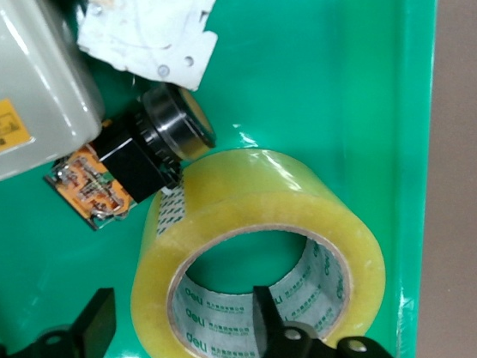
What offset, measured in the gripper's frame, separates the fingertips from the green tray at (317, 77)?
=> 0.062 meters to the right, 0.108 meters up and 0.001 meters back
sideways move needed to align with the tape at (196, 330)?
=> 0.006 meters to the right
